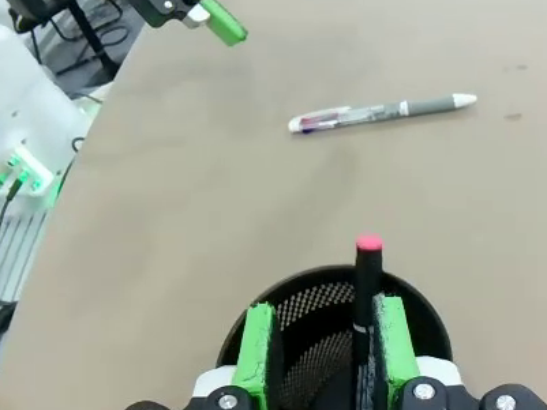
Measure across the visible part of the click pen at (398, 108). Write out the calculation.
True size ~ 14.2 cm
Edges: (288, 126), (476, 97)
Apparent size = sqrt((476 - 288)**2 + (126 - 97)**2) = 190 px
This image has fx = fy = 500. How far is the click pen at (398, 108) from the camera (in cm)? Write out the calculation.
Depth = focal length * true size / apparent size = 500 * 14.2 / 190 = 37.4 cm
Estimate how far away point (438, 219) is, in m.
0.294
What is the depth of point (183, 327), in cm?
30.1
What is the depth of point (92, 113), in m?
0.711
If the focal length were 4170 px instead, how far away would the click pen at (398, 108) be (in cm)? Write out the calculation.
Depth = focal length * true size / apparent size = 4170 * 14.2 / 190 = 311.7 cm
